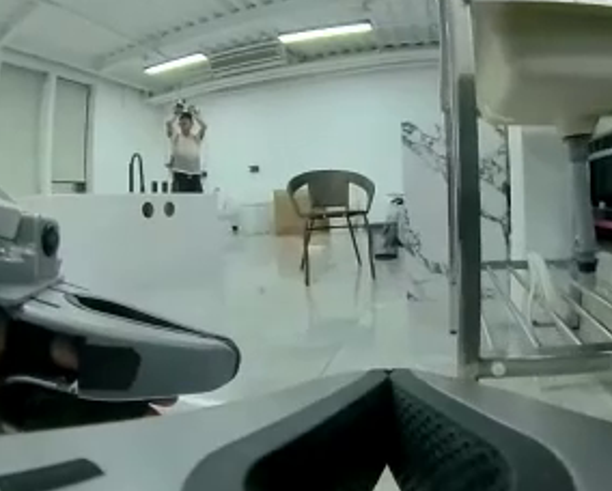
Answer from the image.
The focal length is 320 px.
The camera's distance to pixel (291, 143) comes out to 4.92 m.
The camera's distance to pixel (554, 78) comes out to 0.35 m.
The camera's distance to pixel (171, 48) comes out to 4.17 m.
The camera's distance to pixel (600, 7) comes out to 0.26 m.
The camera's distance to pixel (302, 67) comes out to 4.55 m.
